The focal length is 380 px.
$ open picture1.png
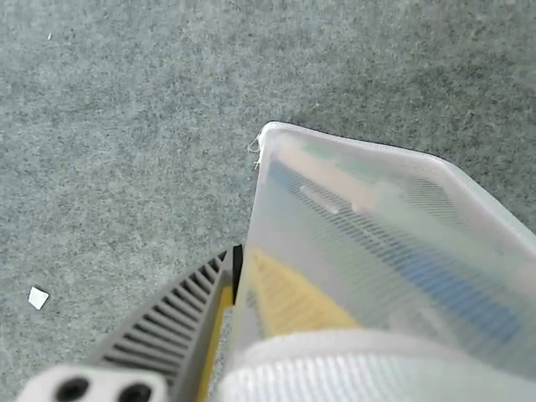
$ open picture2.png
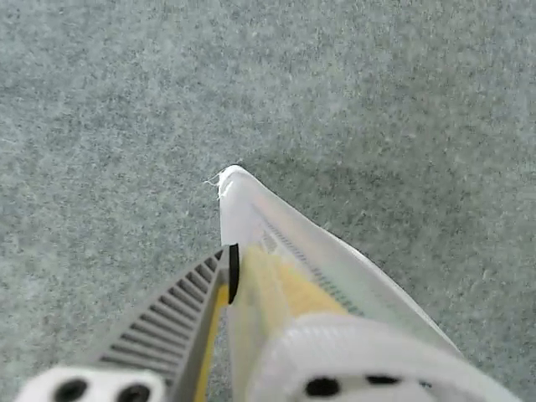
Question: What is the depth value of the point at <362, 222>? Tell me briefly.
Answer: It's about 24.5 centimetres away.

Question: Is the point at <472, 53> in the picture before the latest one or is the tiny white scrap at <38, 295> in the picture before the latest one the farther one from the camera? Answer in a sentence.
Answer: My answer is the tiny white scrap at <38, 295> in the picture before the latest one.

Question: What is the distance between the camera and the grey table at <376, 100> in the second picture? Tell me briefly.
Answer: About 23.3 centimetres from the camera.

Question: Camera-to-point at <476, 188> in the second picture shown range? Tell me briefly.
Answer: 24.9 centimetres, roughly.

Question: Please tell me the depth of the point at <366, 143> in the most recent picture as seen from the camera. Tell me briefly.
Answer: It's about 23.6 centimetres away.

